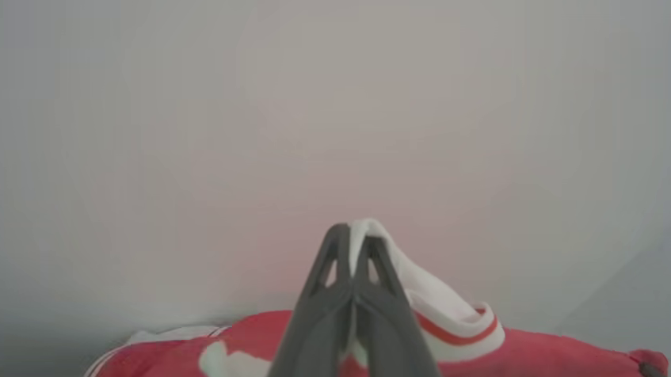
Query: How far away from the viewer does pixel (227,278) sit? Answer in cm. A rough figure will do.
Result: Roughly 41 cm
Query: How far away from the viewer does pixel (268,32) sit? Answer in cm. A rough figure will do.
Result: Roughly 29 cm
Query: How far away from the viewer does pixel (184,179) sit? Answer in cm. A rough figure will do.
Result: Roughly 35 cm
